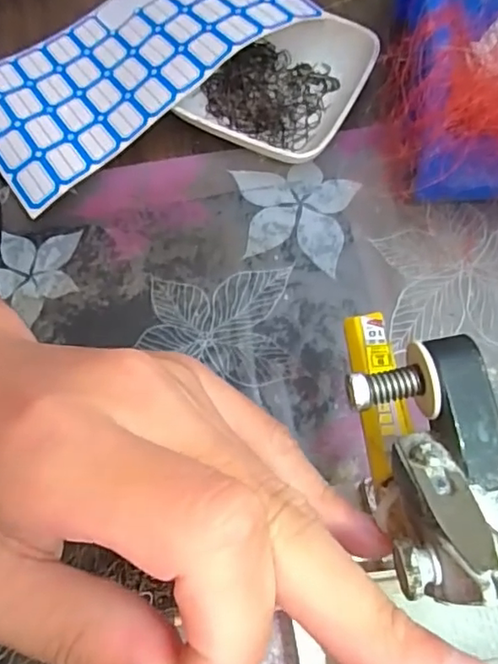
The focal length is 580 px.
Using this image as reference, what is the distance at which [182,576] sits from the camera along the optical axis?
95 millimetres

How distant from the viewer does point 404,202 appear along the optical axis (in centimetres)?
31.0

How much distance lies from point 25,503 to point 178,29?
11.95 inches

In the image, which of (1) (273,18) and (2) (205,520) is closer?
(2) (205,520)

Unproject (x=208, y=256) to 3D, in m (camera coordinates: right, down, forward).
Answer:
(-0.020, -0.039, 0.300)

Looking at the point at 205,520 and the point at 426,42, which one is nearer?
the point at 205,520

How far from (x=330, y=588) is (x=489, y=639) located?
0.141 metres

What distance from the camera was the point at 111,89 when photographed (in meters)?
0.332

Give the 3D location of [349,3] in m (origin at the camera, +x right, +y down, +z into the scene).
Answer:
(0.065, -0.210, 0.368)

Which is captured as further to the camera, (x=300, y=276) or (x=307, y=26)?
(x=307, y=26)

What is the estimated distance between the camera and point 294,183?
0.313 m

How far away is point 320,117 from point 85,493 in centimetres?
28.0

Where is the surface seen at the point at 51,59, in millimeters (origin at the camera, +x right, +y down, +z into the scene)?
(-119, -166, 360)

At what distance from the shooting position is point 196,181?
32.0cm

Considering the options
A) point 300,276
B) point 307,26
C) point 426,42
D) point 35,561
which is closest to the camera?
point 35,561

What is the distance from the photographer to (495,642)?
206mm

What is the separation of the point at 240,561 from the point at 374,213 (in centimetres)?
24.4

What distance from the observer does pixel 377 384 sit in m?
0.140

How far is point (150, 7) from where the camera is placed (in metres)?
0.349

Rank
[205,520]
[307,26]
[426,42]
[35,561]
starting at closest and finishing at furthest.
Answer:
[205,520] < [35,561] < [426,42] < [307,26]

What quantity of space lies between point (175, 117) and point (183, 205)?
0.048m

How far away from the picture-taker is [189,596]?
3.79 inches

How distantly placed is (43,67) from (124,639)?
0.345m
